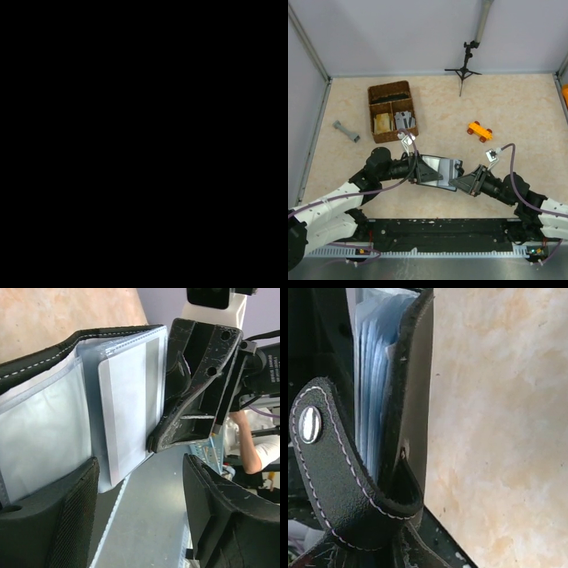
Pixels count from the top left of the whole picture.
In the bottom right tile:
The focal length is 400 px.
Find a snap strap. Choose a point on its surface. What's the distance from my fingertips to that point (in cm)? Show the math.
Where the fingertips would meet: at (373, 518), depth ~ 14.9 cm
Snap strap: at (309, 423), depth ~ 11.4 cm
Ahead = object depth - fingertip depth = 11.4 - 14.9 = -3.5 cm
Right of the fingertips ~ -1.7 cm
Down from the fingertips ~ -3.2 cm
Total distance = sqrt(ahead**2 + right**2 + down**2) = sqrt((-3.5)**2 + (-1.7)**2 + (-3.2)**2) = 5.0 cm
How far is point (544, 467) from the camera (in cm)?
29.0
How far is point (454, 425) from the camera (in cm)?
41.6
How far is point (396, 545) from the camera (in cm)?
10.7
